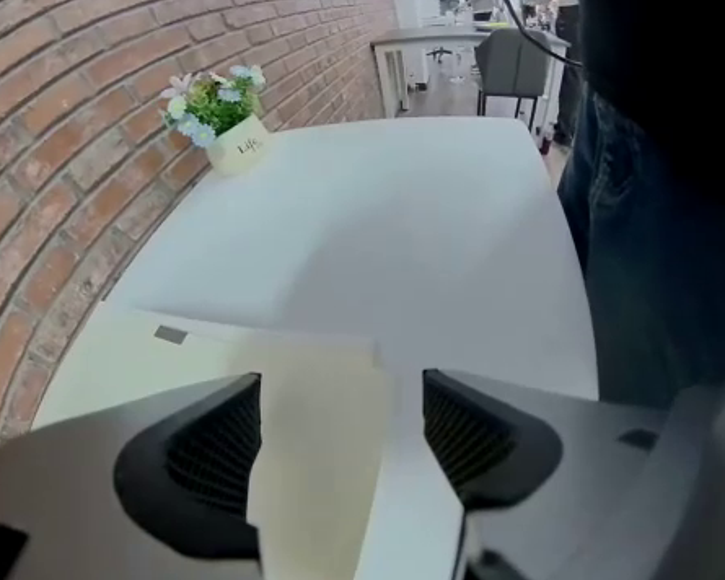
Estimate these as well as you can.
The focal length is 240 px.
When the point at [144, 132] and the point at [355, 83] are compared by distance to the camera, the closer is the point at [144, 132].
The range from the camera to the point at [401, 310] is 21.0 cm.
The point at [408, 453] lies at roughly 15.7 cm from the camera.
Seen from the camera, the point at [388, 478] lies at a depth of 15.0 cm.
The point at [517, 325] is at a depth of 18.5 cm.
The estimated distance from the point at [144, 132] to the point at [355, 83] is 116.3 cm.
